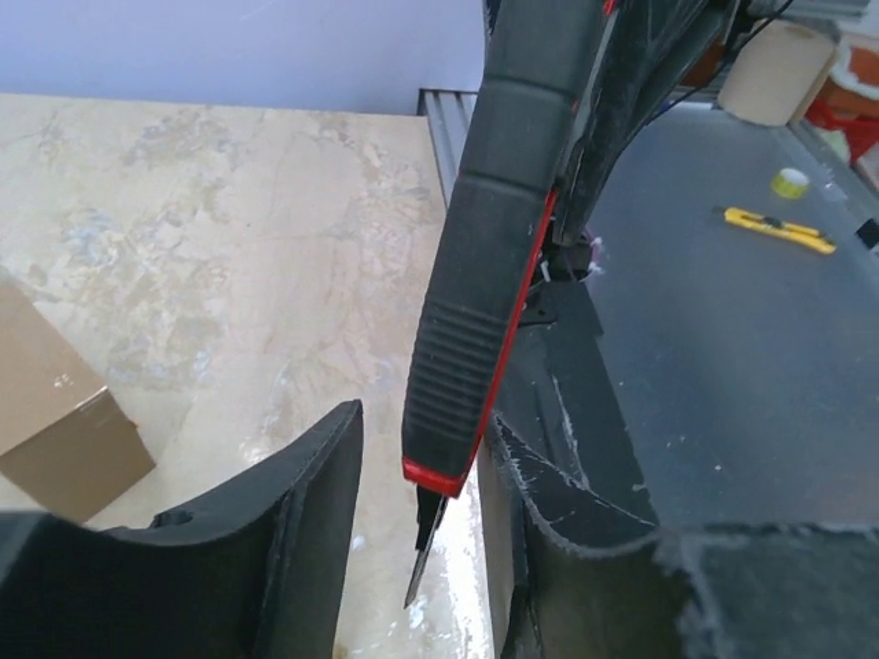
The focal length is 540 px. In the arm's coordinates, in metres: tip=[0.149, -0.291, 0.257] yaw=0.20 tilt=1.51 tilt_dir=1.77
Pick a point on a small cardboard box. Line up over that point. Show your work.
Small cardboard box: at (72, 449)
Spot straight below the gripper: (418, 422)
Offset right in the picture ≈ -0.187 m
Offset up in the picture ≈ 0.061 m (measured in the arm's xy plane; from this camera angle, the point appears below the landing spot)
Picture right, in the arm's axes = (cos(yaw), sin(yaw)) = (cos(0.20), sin(0.20)) = (0.980, 0.199)
Picture up, in the arm's axes = (-sin(yaw), cos(yaw)) = (-0.199, 0.980)
Move = offset right * picture right + offset up * picture up = -0.187 * (0.980, 0.199) + 0.061 * (-0.199, 0.980) = (-0.195, 0.023) m
Target = tip + move = (0.149, -0.291) + (-0.195, 0.023) = (-0.046, -0.268) m
Distance to move = sqrt((-0.195)^2 + 0.023^2) = 0.196 m
Lined up before the move (within 0.02 m)? 0.196 >= 0.02, so no
